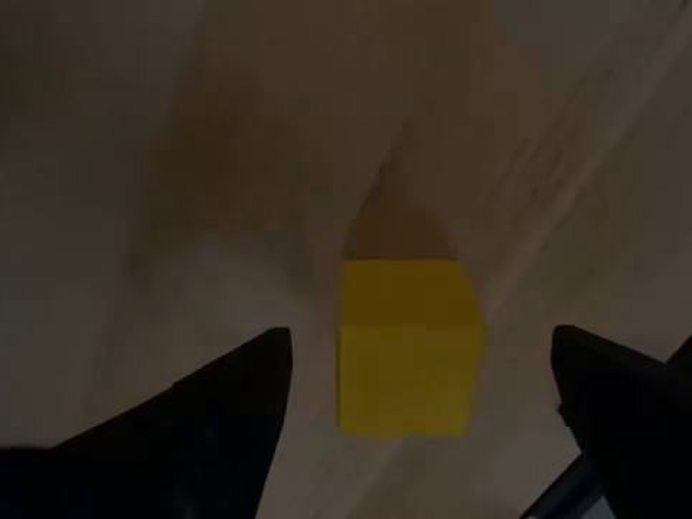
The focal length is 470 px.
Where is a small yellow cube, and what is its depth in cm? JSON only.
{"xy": [407, 343], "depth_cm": 9.3}
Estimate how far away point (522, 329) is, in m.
0.130
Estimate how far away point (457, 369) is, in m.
0.096
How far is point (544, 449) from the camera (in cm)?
15.3
